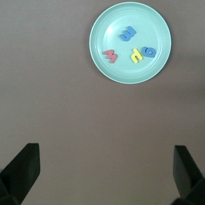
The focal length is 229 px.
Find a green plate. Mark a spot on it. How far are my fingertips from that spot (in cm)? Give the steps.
Where the fingertips would meet: pixel (107, 156), depth ≈ 16.4 cm
Green plate: pixel (107, 23), depth ≈ 56.7 cm
Ahead = object depth - fingertip depth = 56.7 - 16.4 = 40.3 cm
Right of the fingertips ≈ -2.4 cm
Down from the fingertips ≈ -17.7 cm
Total distance = √(ahead² + right² + down²) = √(40.3² + (-2.4)² + (-17.7)²) = 44.1 cm
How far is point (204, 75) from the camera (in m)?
0.595
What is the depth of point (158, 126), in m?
0.619
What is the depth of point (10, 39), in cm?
58.5
